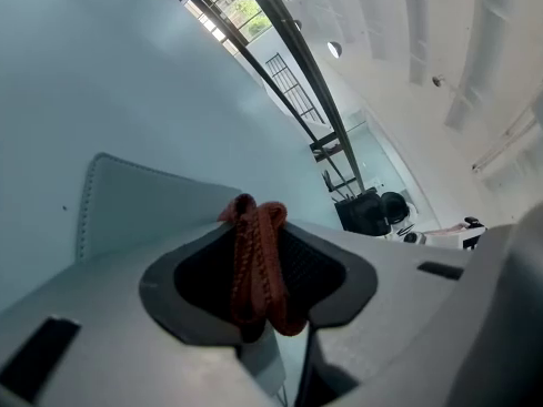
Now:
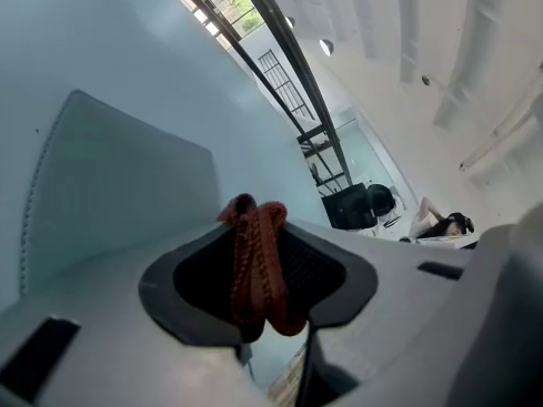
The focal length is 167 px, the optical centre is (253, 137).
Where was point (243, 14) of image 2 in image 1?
[250, 18]
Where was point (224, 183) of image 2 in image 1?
hidden
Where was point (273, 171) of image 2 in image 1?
[290, 188]
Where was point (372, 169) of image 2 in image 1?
[384, 172]
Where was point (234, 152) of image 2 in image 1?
[252, 176]
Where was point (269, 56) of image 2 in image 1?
[276, 59]
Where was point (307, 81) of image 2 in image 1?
[318, 88]
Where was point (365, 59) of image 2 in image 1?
[374, 60]
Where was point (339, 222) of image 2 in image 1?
[351, 230]
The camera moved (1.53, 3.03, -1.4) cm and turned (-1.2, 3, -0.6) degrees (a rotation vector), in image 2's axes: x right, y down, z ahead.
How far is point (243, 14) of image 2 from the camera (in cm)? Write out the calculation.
In image 1: (250, 18)
Lens distortion: too large to triangulate
Estimated depth ≈ 559.6 cm
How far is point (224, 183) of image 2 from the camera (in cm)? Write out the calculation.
In image 1: hidden, so can't triangulate
Estimated depth ≈ 19.9 cm
